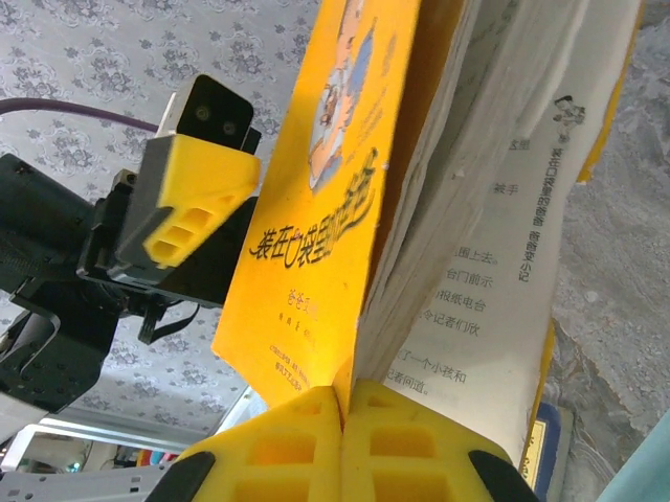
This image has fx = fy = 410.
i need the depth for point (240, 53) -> The depth is 54.9 cm.
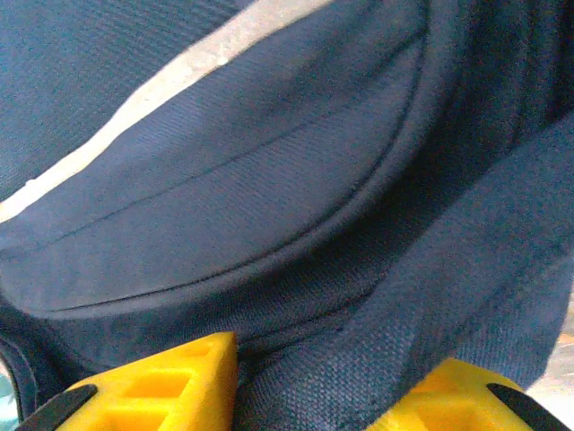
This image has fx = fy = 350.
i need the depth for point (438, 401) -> The depth is 5.9 cm.
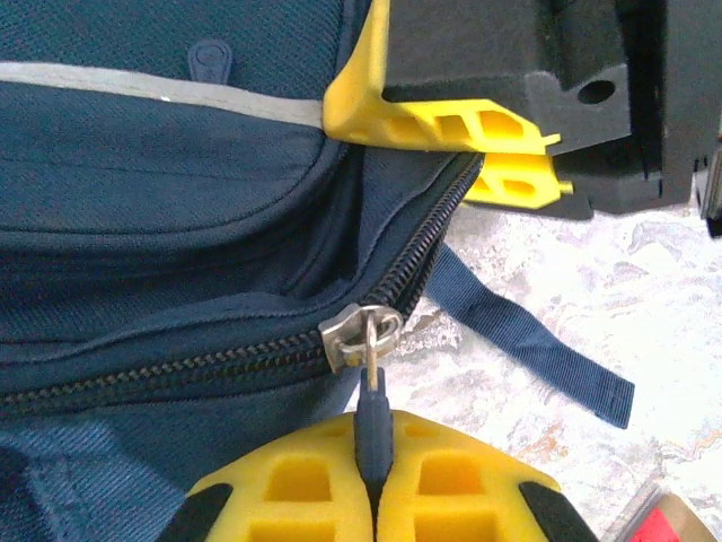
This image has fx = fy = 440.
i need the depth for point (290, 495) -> The depth is 7.0 cm.
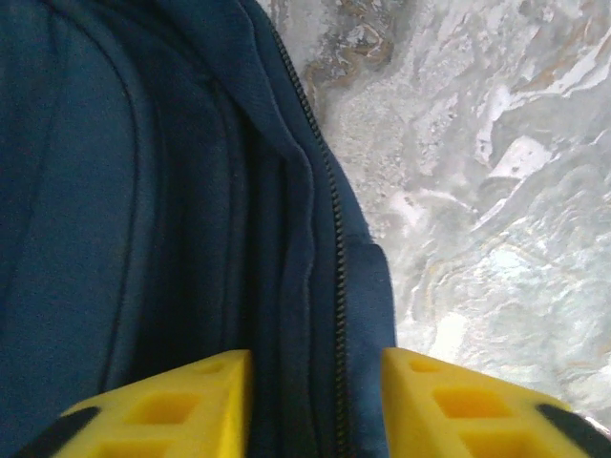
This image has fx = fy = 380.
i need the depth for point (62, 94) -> The depth is 10.8 cm.
